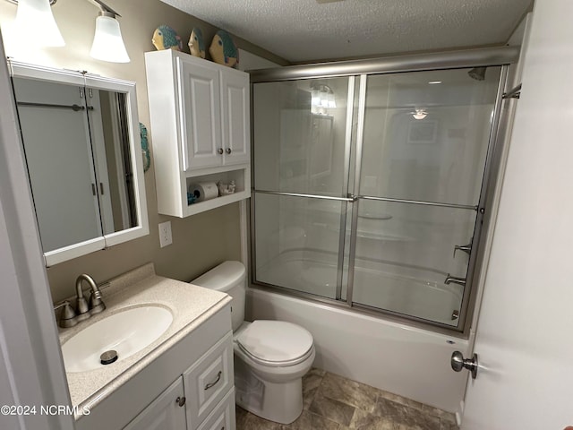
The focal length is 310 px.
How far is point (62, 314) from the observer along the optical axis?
119cm

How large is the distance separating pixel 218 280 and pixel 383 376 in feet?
4.14

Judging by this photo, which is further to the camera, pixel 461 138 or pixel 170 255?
pixel 461 138

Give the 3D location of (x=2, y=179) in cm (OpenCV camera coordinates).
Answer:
(-32, -4, 35)

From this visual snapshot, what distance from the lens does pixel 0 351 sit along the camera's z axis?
37cm

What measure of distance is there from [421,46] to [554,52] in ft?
6.10

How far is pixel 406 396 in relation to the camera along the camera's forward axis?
6.59ft

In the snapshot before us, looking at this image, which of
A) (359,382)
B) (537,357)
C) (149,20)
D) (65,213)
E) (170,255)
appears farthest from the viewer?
(359,382)

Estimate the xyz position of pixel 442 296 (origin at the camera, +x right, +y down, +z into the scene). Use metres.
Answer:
(1.13, 0.59, 2.25)

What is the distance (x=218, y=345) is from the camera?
1355 mm

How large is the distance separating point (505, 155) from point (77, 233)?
77.6 inches

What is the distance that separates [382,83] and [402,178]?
735mm

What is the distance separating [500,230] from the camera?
835 millimetres

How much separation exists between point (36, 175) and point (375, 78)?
6.24 feet

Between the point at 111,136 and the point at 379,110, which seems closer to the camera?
the point at 111,136

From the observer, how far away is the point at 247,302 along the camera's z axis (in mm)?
2490

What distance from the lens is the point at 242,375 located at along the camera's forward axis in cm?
192

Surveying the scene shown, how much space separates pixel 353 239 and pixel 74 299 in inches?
65.1

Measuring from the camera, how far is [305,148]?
8.54ft

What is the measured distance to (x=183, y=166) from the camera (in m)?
1.48

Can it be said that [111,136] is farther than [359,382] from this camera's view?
No

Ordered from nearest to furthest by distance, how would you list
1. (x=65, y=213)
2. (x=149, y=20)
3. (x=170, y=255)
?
1. (x=65, y=213)
2. (x=149, y=20)
3. (x=170, y=255)

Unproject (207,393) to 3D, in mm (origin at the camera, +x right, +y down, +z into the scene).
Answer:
(-338, 763, 1329)
